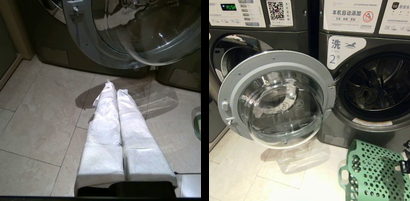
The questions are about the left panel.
the spot at (56, 120) z distance from camera: 994 mm.
excess range of the spot at (180, 108) relative to the spot at (50, 16): 139 mm.
the spot at (180, 108) distance from the spot at (192, 138): 186 mm.
depth at the spot at (162, 28): 584 mm.
camera range to the spot at (93, 38): 558 mm.
the spot at (17, 119) distance from lens: 995 mm.
distance from camera to the spot at (192, 138): 931 mm.
